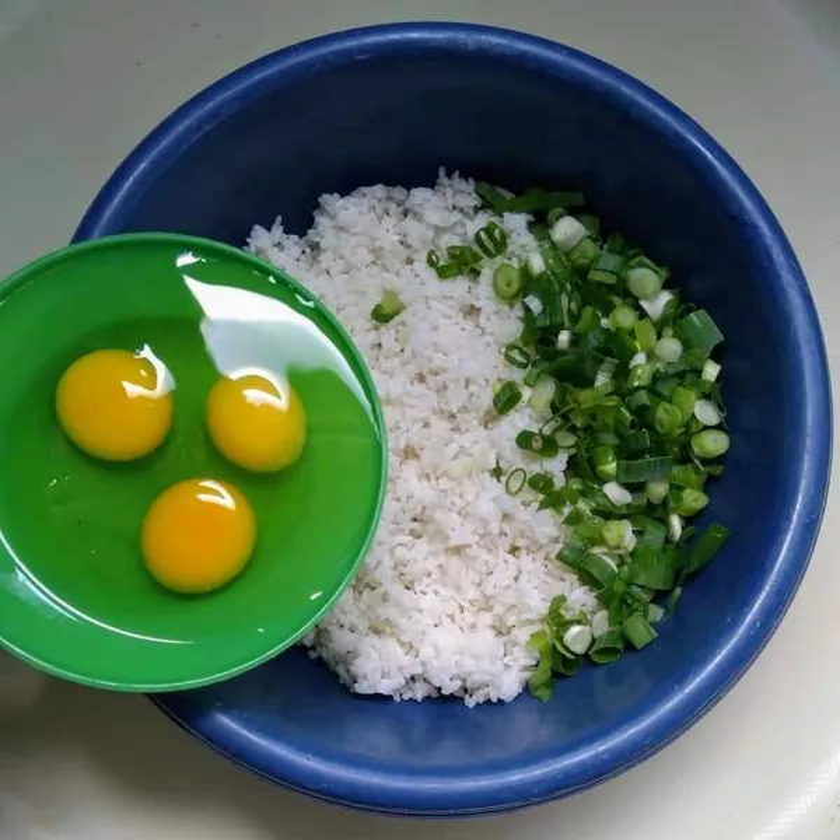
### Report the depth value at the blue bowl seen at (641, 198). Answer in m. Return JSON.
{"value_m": 0.671}

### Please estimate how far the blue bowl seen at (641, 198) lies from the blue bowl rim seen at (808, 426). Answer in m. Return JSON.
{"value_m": 0.117}

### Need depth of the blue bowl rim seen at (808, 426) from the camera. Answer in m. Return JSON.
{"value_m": 0.609}

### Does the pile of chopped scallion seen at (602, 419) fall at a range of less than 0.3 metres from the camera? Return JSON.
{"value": false}

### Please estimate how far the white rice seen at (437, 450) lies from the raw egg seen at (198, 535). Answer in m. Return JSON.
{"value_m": 0.102}

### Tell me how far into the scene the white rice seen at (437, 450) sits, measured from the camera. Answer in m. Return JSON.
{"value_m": 0.665}

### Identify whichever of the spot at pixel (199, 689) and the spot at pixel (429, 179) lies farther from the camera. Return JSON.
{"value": "spot at pixel (429, 179)"}

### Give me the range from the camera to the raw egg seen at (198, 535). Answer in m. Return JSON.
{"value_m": 0.613}

